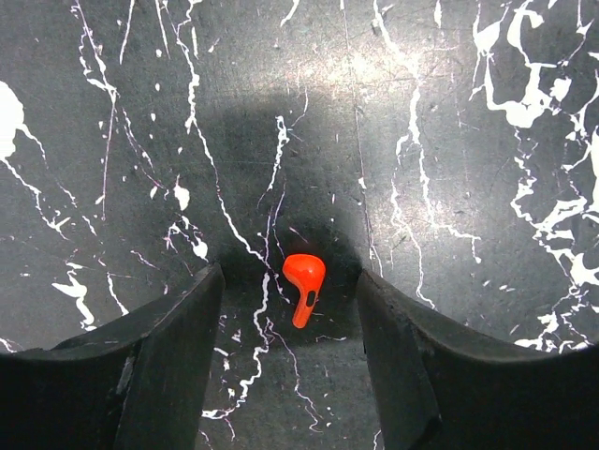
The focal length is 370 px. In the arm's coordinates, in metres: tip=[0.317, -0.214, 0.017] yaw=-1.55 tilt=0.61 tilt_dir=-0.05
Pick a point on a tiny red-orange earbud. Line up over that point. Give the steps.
Tiny red-orange earbud: pixel (304, 271)
Where the gripper would land: (288, 274)
Gap right in the picture ~ 0.006 m
Gap up in the picture ~ 0.003 m
Picture right, in the arm's axes = (cos(yaw), sin(yaw)) = (cos(-1.55), sin(-1.55)) = (0.021, -1.000)
Picture up, in the arm's axes = (-sin(yaw), cos(yaw)) = (1.000, 0.021)
Move = gap right * picture right + gap up * picture up = 0.006 * (0.021, -1.000) + 0.003 * (1.000, 0.021) = (0.003, -0.006) m
Target = tip + move = (0.317, -0.214) + (0.003, -0.006) = (0.320, -0.220) m
Length of the move = sqrt(0.003**2 + (-0.006)**2) = 0.007 m
Already lined up (within 0.02 m)? 0.007 < 0.02, so yes
